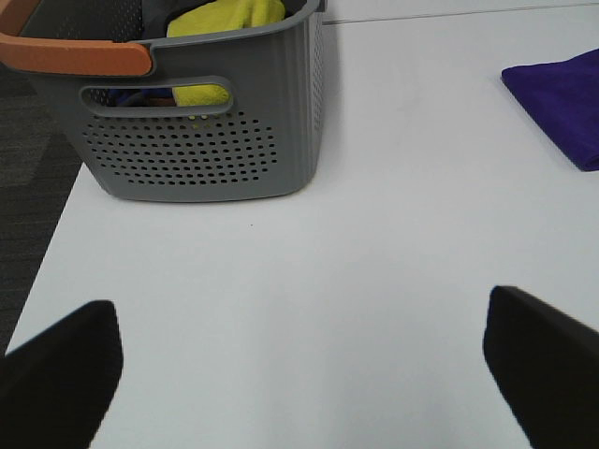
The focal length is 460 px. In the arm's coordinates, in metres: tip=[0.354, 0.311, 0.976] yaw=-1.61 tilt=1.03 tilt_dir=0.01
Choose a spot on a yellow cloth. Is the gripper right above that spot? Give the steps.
Yellow cloth: pixel (225, 22)
Where the gripper would land: below the picture
Gap right in the picture ~ -0.075 m
Gap up in the picture ~ 0.359 m
Picture right, in the arm's axes = (cos(yaw), sin(yaw)) = (cos(-1.61), sin(-1.61)) = (-0.039, -0.999)
Picture up, in the arm's axes = (-sin(yaw), cos(yaw)) = (0.999, -0.039)
Move = gap right * picture right + gap up * picture up = -0.075 * (-0.039, -0.999) + 0.359 * (0.999, -0.039) = (0.362, 0.061) m
Target = tip + move = (0.354, 0.311) + (0.362, 0.061) = (0.716, 0.372) m
Distance to move = sqrt(0.362**2 + 0.061**2) = 0.367 m
Lined up (within 0.02 m)? 0.367 >= 0.02, so no
